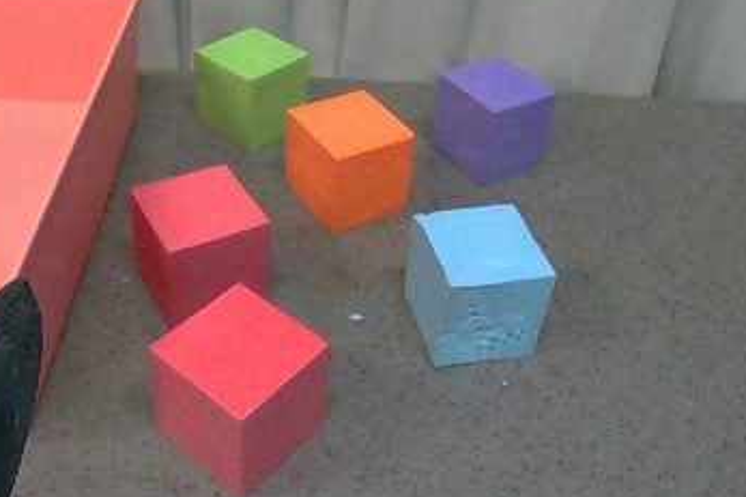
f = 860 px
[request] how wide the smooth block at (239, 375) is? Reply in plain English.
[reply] It's about 3.1 inches across.
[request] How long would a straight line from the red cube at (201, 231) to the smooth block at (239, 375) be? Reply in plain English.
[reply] approx 4.0 inches
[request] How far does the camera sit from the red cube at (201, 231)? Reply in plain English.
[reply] I'd estimate 17.9 inches.
